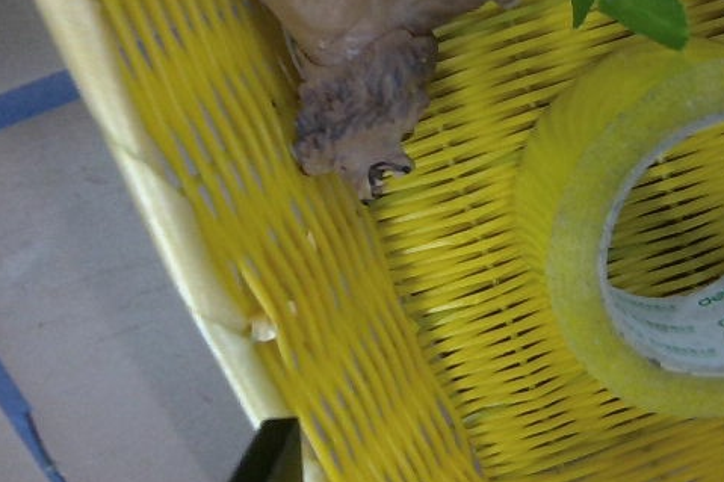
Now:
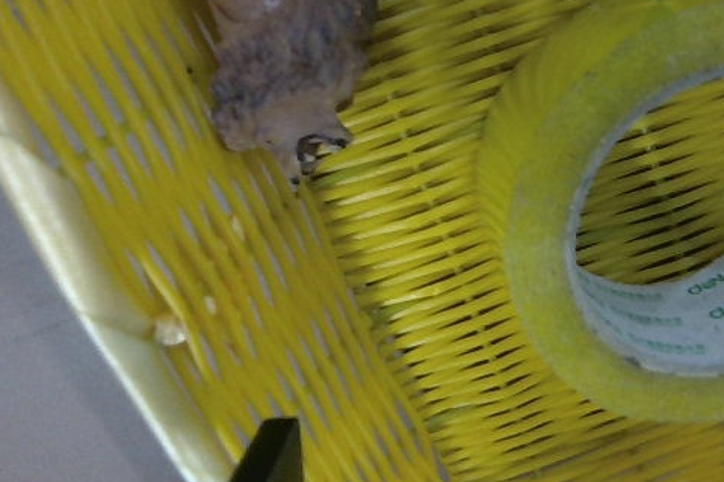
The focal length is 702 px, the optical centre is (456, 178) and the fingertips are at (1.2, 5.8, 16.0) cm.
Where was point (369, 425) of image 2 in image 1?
[416, 419]
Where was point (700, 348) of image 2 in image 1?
[711, 351]
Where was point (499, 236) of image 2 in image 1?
[538, 251]
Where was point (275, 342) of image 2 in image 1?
[341, 341]
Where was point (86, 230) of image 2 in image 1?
[199, 241]
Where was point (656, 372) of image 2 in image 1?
[674, 372]
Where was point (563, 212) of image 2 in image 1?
[597, 232]
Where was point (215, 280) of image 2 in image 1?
[295, 286]
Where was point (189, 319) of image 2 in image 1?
[277, 319]
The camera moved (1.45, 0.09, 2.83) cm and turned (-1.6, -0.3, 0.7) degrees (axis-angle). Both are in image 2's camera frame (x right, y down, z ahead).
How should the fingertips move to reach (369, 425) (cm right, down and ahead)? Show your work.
In image 1: (416, 419)
Lens distortion: small
Without the rotation = (416, 419) rotated by (1.6, 0.3, -0.7) degrees = (423, 398)
Shift in x = 423 - 369 = 54 px
Pixels from centre = 423 - 456 = -33 px
Depth = (focal length * move right - pixels from centre * move ahead) / shift = (702 * 1.45 - (-33) * 2.83) / 54 = (1017.9 - (-93.39)) / 54 = 1111.29 / 54 = 20.6 cm
Right of the camera = (x - centre x) * depth / focal length = (369 - 456) * 20.6 / 702 = -2.6 cm
Down from the camera = (y - centre y) * depth / focal length = (425 - 178) * 20.6 / 702 = 7.2 cm
From the fingertips = (right, down, depth) - fingertips = (-2.6, 7.2, 20.6) - (1.2, 5.8, 16.0) = (-3.8, 1.4, 4.6) cm
Would closing now pinch that exact spot? no
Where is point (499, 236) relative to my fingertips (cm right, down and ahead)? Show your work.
In image 1: (538, 251)
Lens distortion: small
Without the rotation = (538, 251) rotated by (1.6, 0.3, -0.7) degrees = (542, 230)
Shift in x = 542 - 499 = 43 px
Pixels from centre = 542 - 456 = 86 px
Depth = (focal length * move right - pixels from centre * move ahead) / shift = (702 * 1.45 - 86 * 2.83) / 43 = (1017.9 - 243.38) / 43 = 774.52 / 43 = 18.0 cm
Right of the camera = (x - centre x) * depth / focal length = (499 - 456) * 18.0 / 702 = 1.1 cm
Down from the camera = (y - centre y) * depth / focal length = (236 - 178) * 18.0 / 702 = 1.5 cm
From the fingertips = (right, down, depth) - fingertips = (1.1, 1.5, 18.0) - (1.2, 5.8, 16.0) = (-0.1, -4.3, 2.0) cm
Would closing now pinch that exact spot? no
